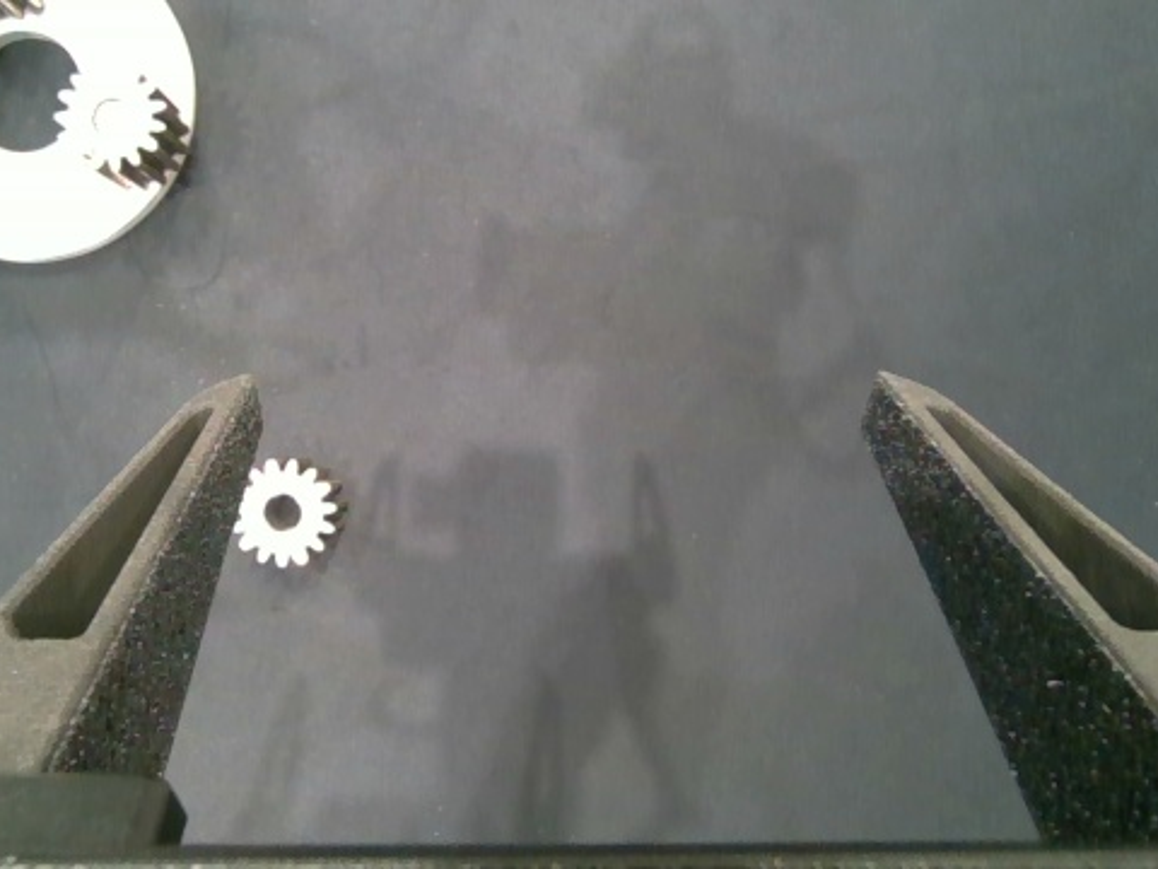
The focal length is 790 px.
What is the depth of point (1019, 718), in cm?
8.8
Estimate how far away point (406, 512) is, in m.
0.325
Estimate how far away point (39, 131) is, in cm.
32.6
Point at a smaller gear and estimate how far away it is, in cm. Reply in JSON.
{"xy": [124, 129], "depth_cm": 29.0}
